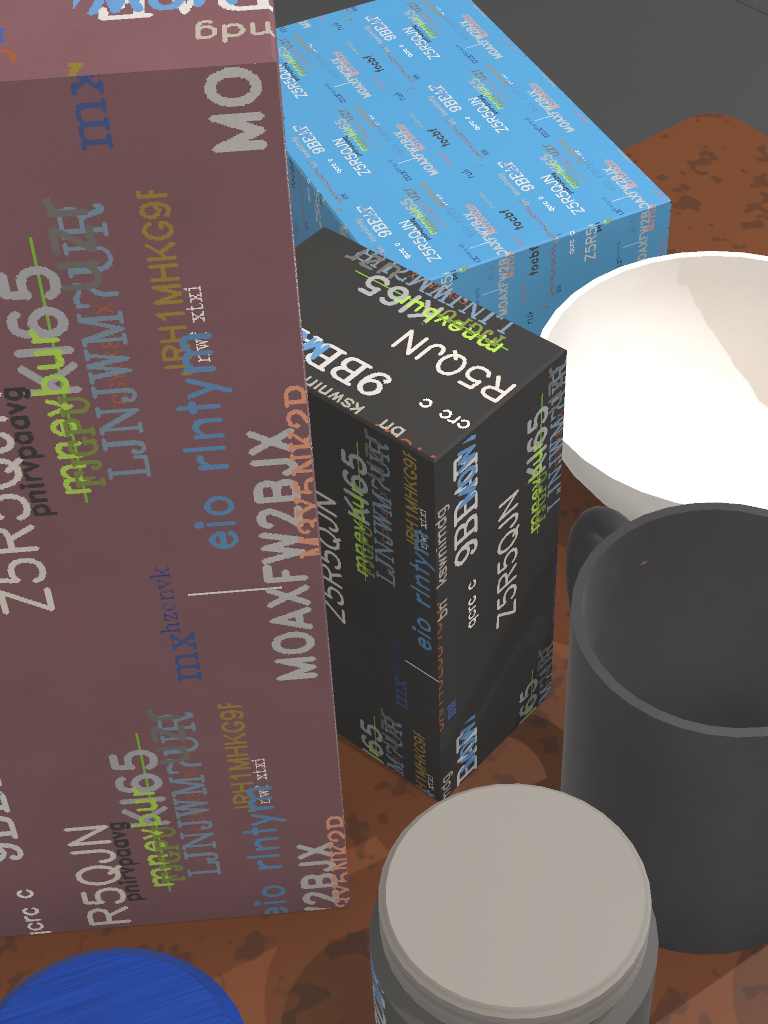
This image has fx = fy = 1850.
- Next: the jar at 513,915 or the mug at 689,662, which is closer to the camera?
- The jar.
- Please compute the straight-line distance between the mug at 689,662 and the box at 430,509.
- 131 millimeters.
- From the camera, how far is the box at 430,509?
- 508 millimeters.
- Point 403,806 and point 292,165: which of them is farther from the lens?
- Point 292,165.
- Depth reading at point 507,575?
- 563 millimeters.
